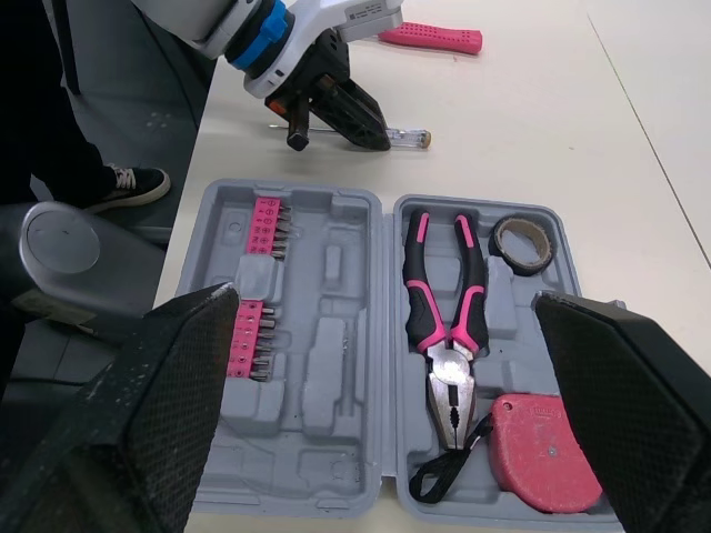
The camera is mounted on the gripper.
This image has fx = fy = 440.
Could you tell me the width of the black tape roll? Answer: 4.2 cm
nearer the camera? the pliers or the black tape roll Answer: the pliers
